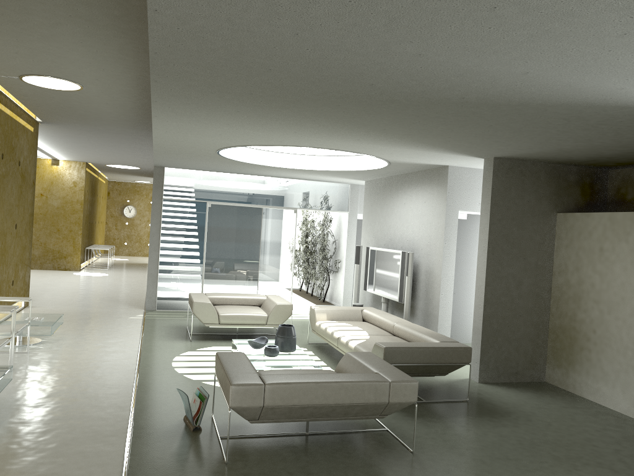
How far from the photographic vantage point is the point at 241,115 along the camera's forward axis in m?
5.03

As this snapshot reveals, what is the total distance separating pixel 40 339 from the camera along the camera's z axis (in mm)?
7297

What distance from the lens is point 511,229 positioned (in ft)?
21.7

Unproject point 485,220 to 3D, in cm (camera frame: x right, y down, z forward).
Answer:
(203, -21, 661)

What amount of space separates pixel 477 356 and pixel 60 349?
5.17m

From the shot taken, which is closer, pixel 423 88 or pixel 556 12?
pixel 556 12

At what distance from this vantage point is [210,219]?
10.5 meters

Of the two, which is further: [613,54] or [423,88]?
[423,88]

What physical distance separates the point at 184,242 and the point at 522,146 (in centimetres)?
672

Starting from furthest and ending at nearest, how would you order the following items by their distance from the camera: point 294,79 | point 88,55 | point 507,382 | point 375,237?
point 375,237 → point 507,382 → point 88,55 → point 294,79

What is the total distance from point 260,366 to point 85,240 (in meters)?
13.4

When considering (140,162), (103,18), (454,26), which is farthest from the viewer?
(140,162)

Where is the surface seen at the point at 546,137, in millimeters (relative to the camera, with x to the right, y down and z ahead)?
(2153, -939, 5154)

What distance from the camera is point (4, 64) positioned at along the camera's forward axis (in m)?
6.07

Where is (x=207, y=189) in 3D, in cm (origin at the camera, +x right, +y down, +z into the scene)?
(-210, -92, 1054)

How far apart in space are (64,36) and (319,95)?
8.47ft

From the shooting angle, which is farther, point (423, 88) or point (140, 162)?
point (140, 162)

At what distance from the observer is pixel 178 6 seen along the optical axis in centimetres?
257

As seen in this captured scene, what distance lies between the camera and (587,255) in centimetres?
628

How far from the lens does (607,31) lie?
254 centimetres

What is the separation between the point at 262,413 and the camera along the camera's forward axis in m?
4.03

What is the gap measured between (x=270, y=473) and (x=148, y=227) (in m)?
22.2

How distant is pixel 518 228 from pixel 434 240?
54.8 inches
